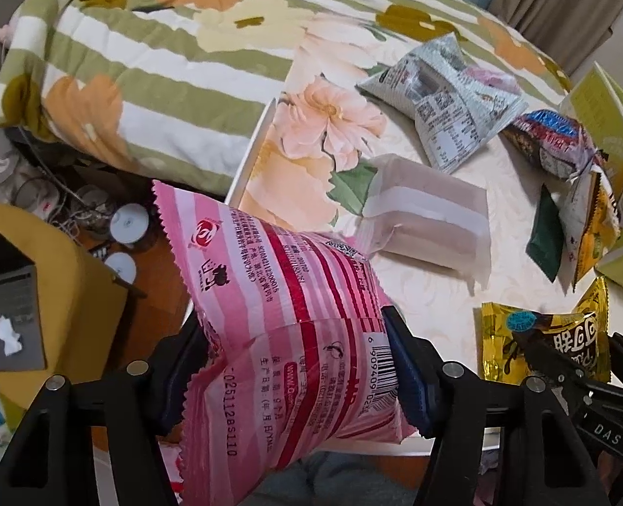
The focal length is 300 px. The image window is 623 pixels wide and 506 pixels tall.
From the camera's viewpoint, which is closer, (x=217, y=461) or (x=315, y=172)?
(x=217, y=461)

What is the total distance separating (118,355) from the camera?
0.736 metres

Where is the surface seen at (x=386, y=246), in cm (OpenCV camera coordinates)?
(4.7, -0.4, 18.6)

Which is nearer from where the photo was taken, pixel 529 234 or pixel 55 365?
pixel 529 234

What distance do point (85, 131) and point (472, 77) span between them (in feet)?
2.154

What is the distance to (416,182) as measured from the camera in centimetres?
18.3

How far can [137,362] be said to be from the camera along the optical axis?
7.4 centimetres

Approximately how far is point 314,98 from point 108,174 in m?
0.762

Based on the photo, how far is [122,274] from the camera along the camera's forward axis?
811 millimetres

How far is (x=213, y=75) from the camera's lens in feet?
1.505

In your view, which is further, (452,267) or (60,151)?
(60,151)

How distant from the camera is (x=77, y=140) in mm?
465

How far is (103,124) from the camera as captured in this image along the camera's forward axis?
0.439m

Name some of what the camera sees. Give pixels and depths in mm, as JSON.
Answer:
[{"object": "pink striped plastic snack bag", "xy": [292, 321], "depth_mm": 82}]

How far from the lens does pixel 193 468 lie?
63 millimetres

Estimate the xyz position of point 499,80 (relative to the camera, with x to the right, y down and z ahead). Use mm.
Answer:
(193, -168, 225)

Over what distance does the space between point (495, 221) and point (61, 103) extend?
29.42 inches

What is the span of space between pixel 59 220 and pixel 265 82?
2.524 feet
